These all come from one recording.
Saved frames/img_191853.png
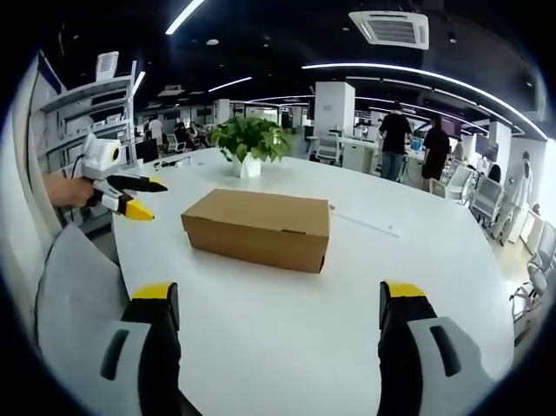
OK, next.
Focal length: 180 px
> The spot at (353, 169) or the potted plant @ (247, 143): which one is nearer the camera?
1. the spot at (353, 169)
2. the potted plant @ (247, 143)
2. the potted plant @ (247, 143)
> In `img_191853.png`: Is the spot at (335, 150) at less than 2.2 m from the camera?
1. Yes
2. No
2. No
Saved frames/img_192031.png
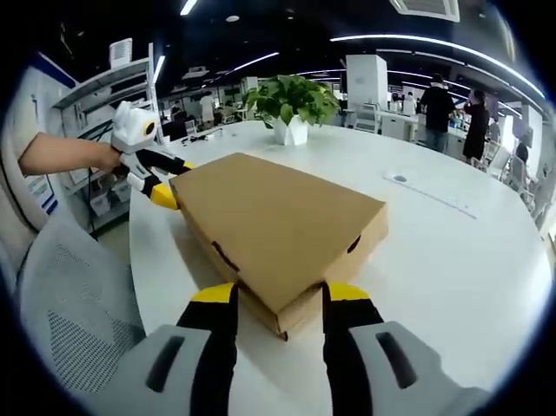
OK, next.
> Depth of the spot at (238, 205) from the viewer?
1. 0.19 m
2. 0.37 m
1. 0.19 m
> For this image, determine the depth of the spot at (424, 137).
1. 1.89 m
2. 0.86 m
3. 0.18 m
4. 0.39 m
1. 1.89 m
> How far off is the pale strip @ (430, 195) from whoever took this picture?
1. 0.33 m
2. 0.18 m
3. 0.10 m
1. 0.33 m
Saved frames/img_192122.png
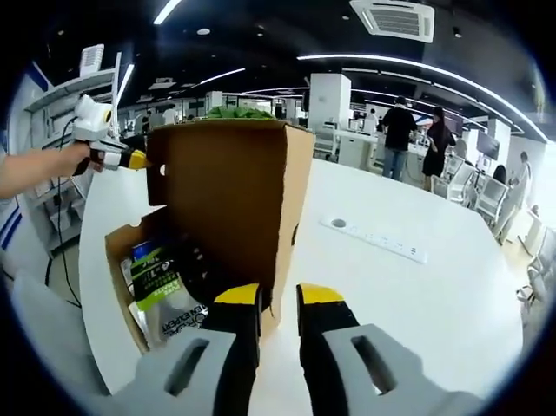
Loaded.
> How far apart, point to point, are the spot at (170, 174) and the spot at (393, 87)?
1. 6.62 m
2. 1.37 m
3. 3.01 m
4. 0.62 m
1. 6.62 m
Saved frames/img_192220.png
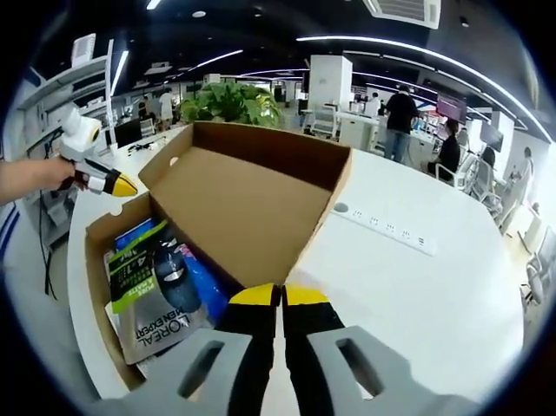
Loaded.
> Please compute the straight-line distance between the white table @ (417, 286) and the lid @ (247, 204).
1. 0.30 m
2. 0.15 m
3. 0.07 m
1. 0.30 m
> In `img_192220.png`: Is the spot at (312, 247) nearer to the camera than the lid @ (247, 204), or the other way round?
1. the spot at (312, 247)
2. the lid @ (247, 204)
2. the lid @ (247, 204)
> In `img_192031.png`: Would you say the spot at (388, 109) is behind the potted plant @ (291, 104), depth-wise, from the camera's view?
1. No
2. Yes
2. Yes
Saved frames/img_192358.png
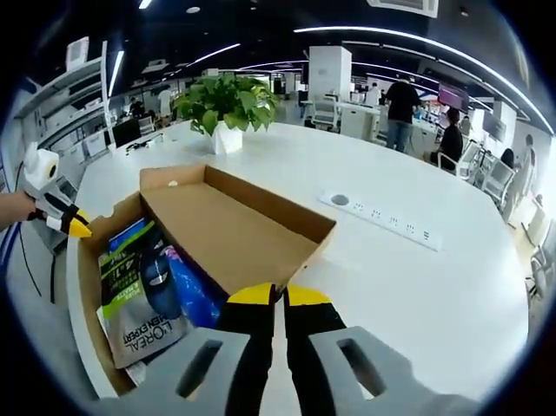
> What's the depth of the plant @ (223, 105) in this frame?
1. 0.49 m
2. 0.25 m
1. 0.49 m
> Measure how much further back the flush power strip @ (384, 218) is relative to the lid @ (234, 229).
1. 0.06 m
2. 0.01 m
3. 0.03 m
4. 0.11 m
4. 0.11 m
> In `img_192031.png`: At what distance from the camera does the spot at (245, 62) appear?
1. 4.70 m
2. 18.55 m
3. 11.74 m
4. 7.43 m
1. 4.70 m
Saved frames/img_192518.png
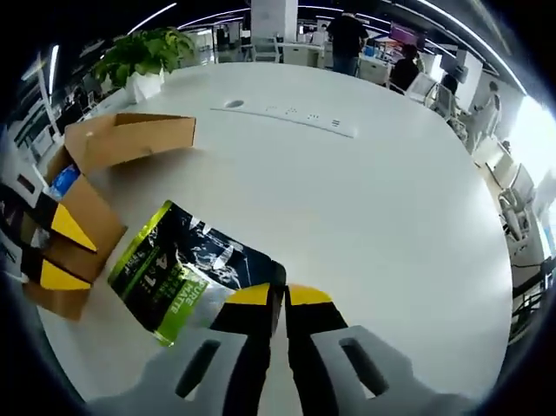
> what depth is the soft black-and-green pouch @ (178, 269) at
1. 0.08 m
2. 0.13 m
2. 0.13 m
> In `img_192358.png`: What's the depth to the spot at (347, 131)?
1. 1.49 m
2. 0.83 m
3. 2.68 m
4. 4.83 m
3. 2.68 m
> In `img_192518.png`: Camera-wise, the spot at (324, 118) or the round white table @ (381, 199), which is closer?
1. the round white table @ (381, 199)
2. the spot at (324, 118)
1. the round white table @ (381, 199)
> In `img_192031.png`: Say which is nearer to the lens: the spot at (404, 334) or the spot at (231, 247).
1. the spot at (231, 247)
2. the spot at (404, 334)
2. the spot at (404, 334)
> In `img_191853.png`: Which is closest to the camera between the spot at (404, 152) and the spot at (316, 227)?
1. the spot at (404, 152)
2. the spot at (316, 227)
2. the spot at (316, 227)
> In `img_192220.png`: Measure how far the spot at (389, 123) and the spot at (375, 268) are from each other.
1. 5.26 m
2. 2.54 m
2. 2.54 m
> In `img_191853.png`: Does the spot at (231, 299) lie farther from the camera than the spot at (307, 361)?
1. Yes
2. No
1. Yes
